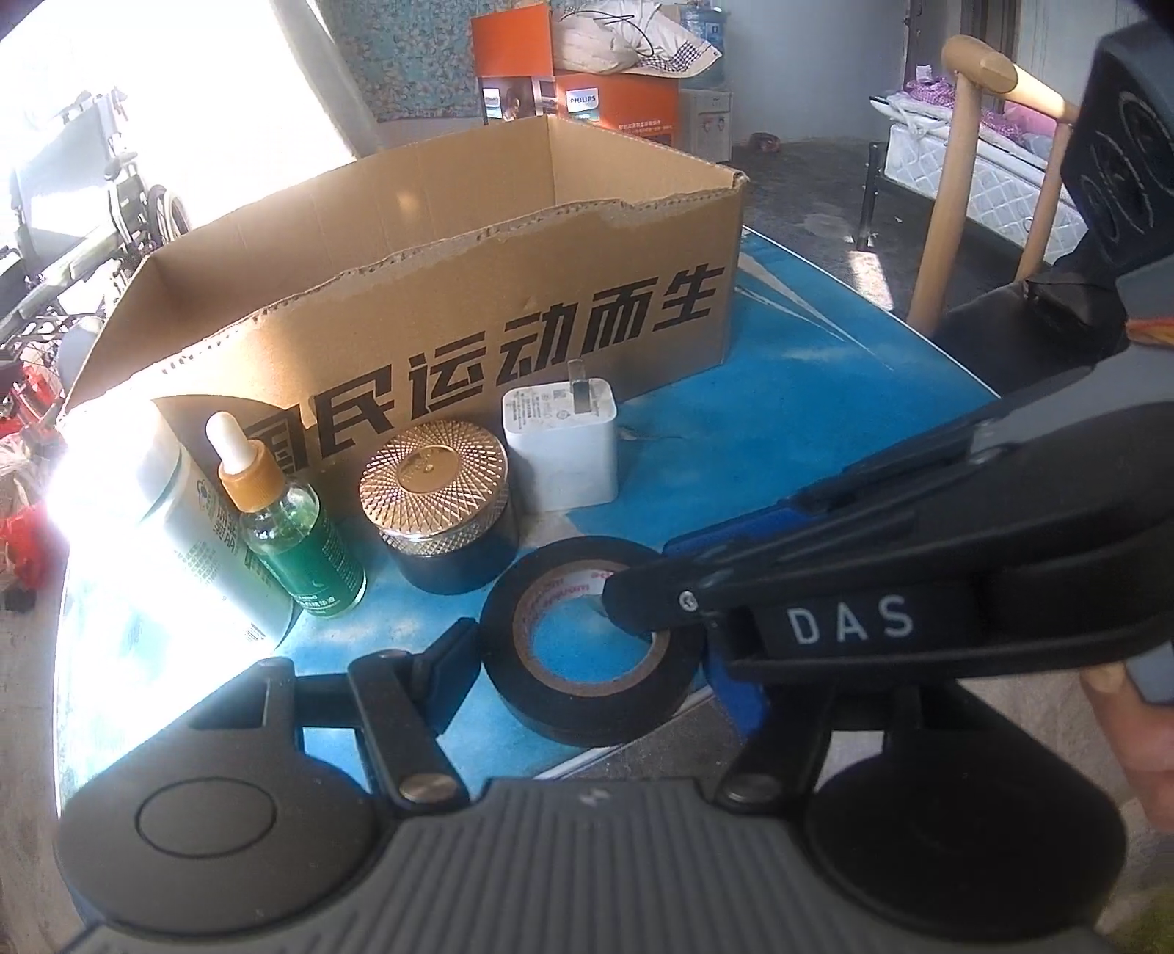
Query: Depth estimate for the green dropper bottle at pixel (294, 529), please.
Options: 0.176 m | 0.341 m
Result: 0.176 m
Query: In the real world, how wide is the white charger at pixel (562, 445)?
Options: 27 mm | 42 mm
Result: 42 mm
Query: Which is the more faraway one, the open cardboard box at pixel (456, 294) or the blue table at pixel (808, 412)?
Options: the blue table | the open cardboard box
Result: the blue table
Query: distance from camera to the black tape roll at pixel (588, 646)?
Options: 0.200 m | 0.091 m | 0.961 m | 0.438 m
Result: 0.200 m
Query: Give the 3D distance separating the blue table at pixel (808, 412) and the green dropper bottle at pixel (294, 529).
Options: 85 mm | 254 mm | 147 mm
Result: 254 mm
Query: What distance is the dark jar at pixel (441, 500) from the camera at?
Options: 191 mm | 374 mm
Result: 191 mm
